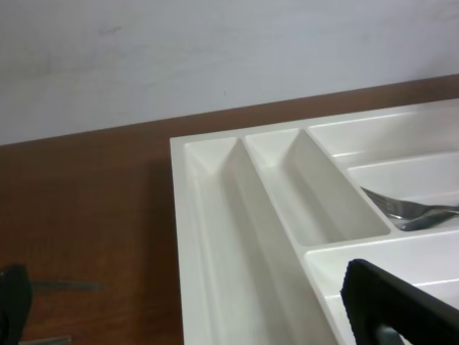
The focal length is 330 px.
What's the depth to the fork seen at (403, 210), in cm? A rough figure will do.
=> 34 cm
Relative to my gripper, is the fork seen at (403, 210) on the left or the right?
=> right
